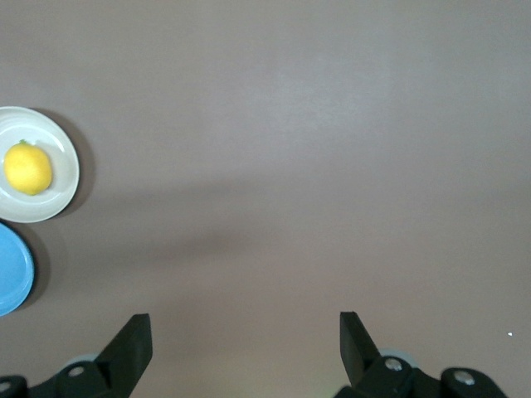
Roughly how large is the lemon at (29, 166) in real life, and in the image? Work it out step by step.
True size ≈ 7.2 cm
Edges: (10, 185), (44, 152)
Size in pixels = √((44 − 10)² + (185 − 152)²) = 47 px
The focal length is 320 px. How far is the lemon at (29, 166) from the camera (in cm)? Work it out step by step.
Depth = focal length × true size / size in pixels = 320 × 7.2 / 47 = 49.0 cm
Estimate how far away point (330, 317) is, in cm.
63.2
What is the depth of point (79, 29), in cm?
53.2
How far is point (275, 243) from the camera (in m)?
0.60
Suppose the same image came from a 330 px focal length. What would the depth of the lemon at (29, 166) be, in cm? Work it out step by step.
Depth = focal length × true size / size in pixels = 330 × 7.2 / 47 = 50.6 cm
